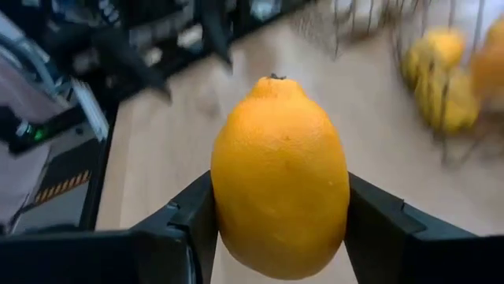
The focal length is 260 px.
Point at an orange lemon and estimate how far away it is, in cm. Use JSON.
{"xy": [279, 177], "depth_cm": 7.5}
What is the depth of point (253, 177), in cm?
7.6
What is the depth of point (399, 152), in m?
0.266
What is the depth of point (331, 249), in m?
0.083
